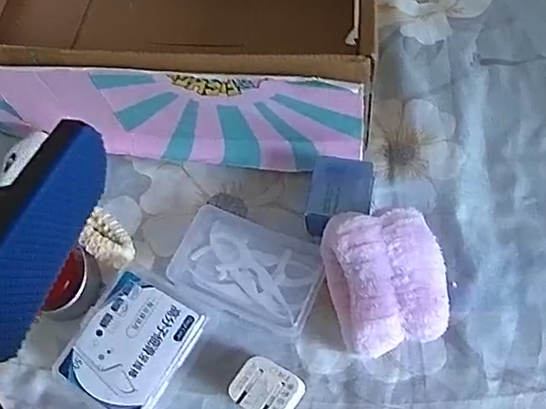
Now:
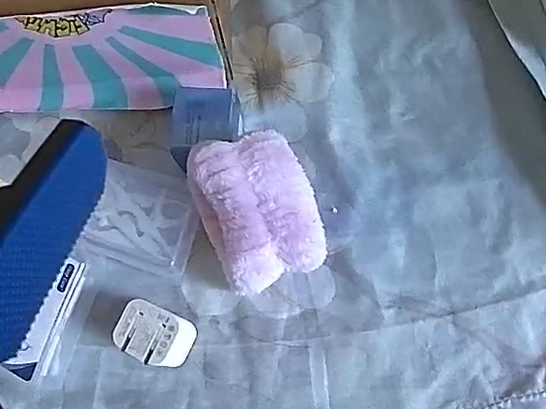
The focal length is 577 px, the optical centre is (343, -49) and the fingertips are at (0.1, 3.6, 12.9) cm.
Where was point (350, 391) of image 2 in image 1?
out of view
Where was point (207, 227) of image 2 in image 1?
[333, 292]
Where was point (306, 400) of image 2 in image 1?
out of view
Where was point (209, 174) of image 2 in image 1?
[350, 245]
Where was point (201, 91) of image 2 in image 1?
[339, 160]
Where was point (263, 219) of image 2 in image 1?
[395, 291]
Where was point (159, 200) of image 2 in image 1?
[283, 261]
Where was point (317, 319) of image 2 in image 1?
[425, 386]
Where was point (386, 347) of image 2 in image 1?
out of view
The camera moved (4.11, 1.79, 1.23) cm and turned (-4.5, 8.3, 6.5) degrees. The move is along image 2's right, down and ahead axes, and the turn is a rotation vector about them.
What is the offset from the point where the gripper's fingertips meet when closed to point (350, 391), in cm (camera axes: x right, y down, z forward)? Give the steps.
In image 1: out of view, so can't triangulate
Depth by eye ≈ 19.9 cm
Right of the camera ≈ 0.3 cm
Down from the camera ≈ 19.4 cm
Offset = (right, down, depth) - fingertips = (0.3, 19.4, 19.9) - (0.1, 3.6, 12.9) = (0.2, 15.8, 7.0) cm
Is that point where the fingertips would close? no
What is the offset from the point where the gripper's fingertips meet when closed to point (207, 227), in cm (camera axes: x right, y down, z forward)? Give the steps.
In image 1: (333, 292)
Lens distortion: too large to triangulate
Depth by eye ≈ 24.9 cm
Right of the camera ≈ -6.5 cm
Down from the camera ≈ 13.3 cm
Offset = (right, down, depth) - fingertips = (-6.5, 13.3, 24.9) - (0.1, 3.6, 12.9) = (-6.6, 9.7, 12.0) cm
Is that point where the fingertips would close? no
